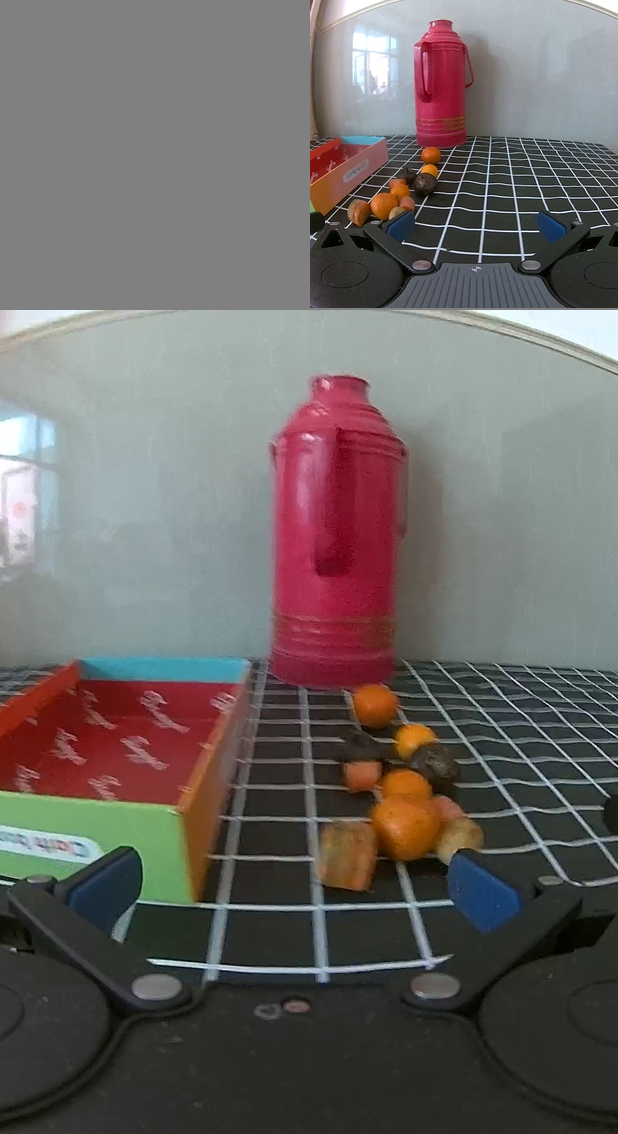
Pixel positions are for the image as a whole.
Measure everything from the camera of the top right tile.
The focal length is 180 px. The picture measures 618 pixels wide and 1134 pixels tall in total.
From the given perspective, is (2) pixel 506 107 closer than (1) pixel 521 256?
No

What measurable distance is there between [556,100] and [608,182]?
0.335 metres

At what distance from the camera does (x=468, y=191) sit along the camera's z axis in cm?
30.1

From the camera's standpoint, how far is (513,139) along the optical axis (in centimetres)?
56.2

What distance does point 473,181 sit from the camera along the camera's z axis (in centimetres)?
33.5

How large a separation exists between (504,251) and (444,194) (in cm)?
14.2

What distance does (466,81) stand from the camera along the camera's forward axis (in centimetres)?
54.2

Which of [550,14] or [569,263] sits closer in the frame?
[569,263]

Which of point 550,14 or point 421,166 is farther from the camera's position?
point 550,14

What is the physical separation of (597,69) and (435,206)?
2.177 ft

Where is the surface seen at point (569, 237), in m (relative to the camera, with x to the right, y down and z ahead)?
(0.046, 0.036, 0.066)

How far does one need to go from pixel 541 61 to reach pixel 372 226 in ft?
2.038

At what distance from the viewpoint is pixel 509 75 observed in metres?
0.546

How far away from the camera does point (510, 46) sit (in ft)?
1.683

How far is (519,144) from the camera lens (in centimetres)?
52.2

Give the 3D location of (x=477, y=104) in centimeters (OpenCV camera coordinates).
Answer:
(4.3, -16.2, 59.0)

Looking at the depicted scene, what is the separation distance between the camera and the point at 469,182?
330 mm

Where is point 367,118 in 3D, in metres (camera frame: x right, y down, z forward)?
(-0.387, -0.146, 0.665)

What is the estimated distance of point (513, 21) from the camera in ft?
1.577

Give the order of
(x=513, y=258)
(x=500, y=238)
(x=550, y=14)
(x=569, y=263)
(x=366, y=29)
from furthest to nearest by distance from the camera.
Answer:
1. (x=366, y=29)
2. (x=550, y=14)
3. (x=500, y=238)
4. (x=513, y=258)
5. (x=569, y=263)

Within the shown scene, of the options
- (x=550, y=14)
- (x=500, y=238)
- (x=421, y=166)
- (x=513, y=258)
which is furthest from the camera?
(x=550, y=14)

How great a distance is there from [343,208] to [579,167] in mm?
490

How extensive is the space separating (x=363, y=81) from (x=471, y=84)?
0.432 meters
